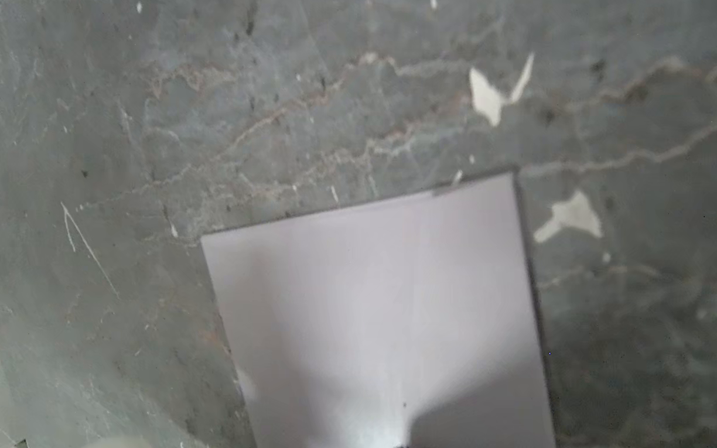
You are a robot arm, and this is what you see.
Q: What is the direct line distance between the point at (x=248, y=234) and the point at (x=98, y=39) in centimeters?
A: 9.8
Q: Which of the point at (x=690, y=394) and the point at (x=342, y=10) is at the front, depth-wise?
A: point at (x=690, y=394)
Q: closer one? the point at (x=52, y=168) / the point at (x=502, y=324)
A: point at (x=502, y=324)
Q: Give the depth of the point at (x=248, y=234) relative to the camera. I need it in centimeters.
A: 12.5
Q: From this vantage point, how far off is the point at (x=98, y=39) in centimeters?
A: 16.4
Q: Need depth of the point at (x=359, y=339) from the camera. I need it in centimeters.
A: 10.2
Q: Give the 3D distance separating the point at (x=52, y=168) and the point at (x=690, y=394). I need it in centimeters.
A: 27.9
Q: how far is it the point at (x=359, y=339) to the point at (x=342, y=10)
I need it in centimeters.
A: 7.2
